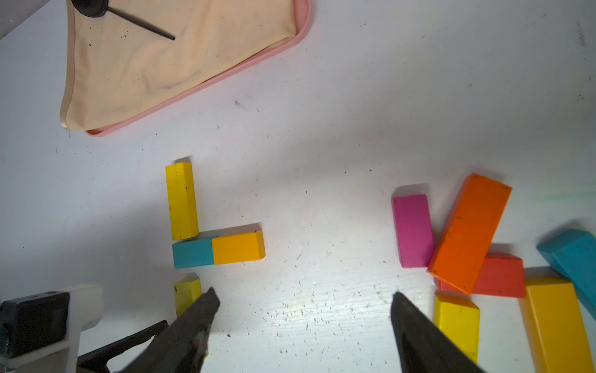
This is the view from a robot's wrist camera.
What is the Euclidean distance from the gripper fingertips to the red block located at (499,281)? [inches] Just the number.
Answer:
7.1
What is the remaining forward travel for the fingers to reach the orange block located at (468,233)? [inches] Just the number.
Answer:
2.9
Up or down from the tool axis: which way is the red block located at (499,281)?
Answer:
down
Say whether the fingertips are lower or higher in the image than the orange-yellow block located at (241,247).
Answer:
lower
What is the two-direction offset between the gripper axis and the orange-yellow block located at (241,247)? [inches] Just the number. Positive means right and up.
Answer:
(-2.6, -3.0)
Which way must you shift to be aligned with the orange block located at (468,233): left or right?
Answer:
right
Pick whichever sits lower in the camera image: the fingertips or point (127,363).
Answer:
point (127,363)
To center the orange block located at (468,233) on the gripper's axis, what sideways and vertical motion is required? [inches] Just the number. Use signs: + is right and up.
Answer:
(5.4, -0.8)
